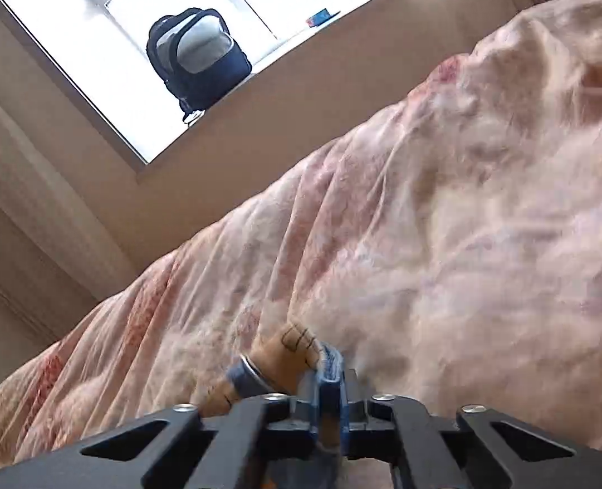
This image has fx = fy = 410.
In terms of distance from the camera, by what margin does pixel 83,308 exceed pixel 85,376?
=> around 1.58 meters
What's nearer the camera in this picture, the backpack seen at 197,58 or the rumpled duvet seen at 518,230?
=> the rumpled duvet
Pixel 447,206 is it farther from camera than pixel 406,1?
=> no
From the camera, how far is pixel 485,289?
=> around 0.16 meters
